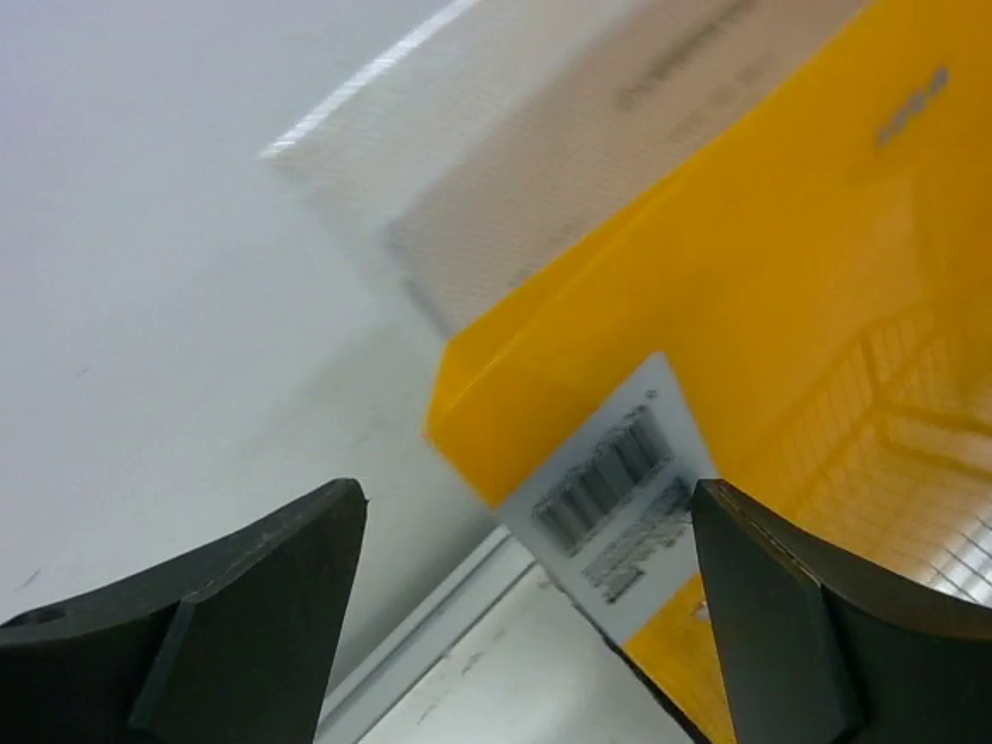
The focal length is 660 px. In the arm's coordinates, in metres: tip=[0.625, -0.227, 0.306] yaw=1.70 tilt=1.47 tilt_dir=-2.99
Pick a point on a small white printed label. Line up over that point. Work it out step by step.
Small white printed label: at (602, 517)
Spot straight below the gripper: (677, 700)
Offset right in the picture ≈ 0.019 m, ignoring height (the point only appears left of the landing spot because of the viewpoint)
Offset up in the picture ≈ -0.012 m, ignoring height (the point only appears above the landing spot because of the viewpoint)
Picture right, in the arm's axes = (cos(yaw), sin(yaw)) = (cos(1.70), sin(1.70)) = (-0.129, 0.992)
Picture up, in the arm's axes = (-sin(yaw), cos(yaw)) = (-0.992, -0.129)
Move = offset right × picture right + offset up × picture up = 0.019 × (-0.129, 0.992) + (-0.012) × (-0.992, -0.129) = (0.009, 0.020) m
New position = tip + move = (0.625, -0.227) + (0.009, 0.020) = (0.634, -0.207) m
Length of the move = √(0.009² + 0.020²) = 0.022 m
Lined up before the move (within 0.02 m)? 0.022 ≥ 0.02, so no
